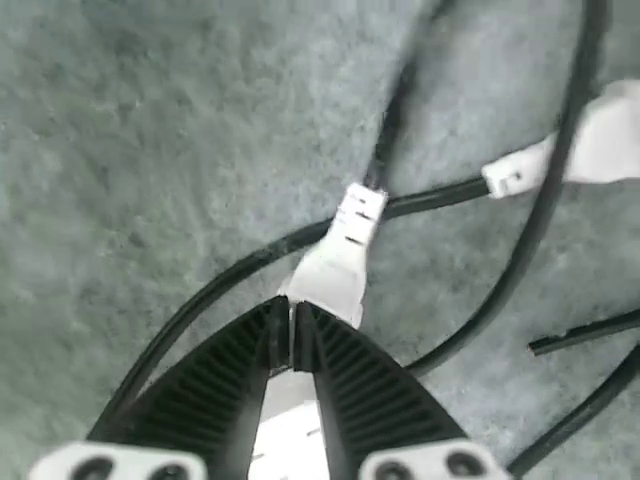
dist the spot at <212, 89> to the spot at <419, 142>, in m? Answer: About 0.056 m.
What distance separates the spot at <436, 49> from the camera, in m? Answer: I'd estimate 0.113 m.
How far off is the spot at <117, 143> from the spot at <230, 416>, in m? Answer: About 0.079 m apart.
distance camera the spot at <578, 216>
In m, please. Answer: About 0.127 m.
Give an estimate of the distance between the spot at <578, 216> and the spot at <52, 313>. In m, please. Answer: That's roughly 0.158 m.
